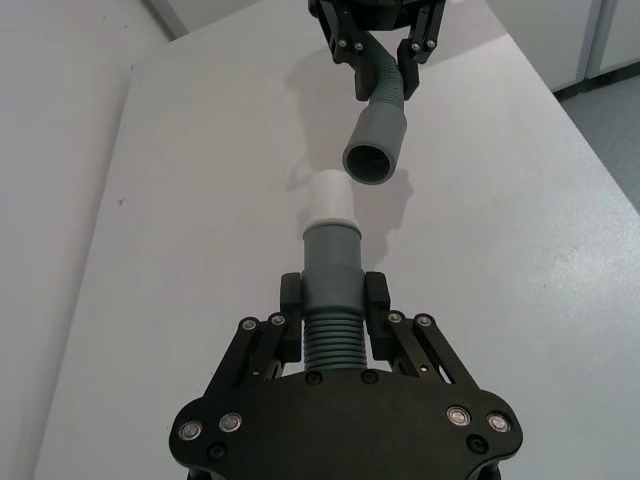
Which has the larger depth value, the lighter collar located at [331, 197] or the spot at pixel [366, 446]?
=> Farther: the lighter collar located at [331, 197]
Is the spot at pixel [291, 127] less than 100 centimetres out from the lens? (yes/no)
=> Yes
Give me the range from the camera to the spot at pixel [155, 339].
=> 339 millimetres or so.
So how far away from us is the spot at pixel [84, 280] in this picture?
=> About 403 millimetres.
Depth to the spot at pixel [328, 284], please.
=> Somewhere near 150 millimetres.
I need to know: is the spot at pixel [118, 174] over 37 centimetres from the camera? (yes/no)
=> Yes
